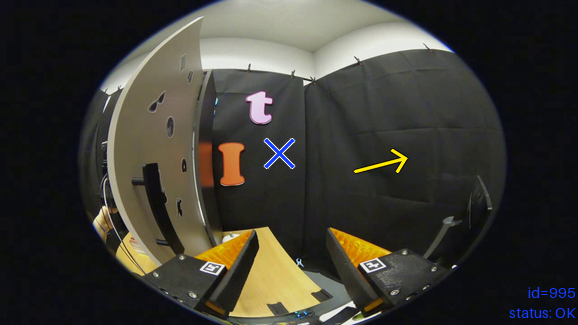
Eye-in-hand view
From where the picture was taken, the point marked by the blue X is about 43.4 centimetres away.
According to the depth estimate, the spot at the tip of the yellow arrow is 21.9 centimetres from the camera.
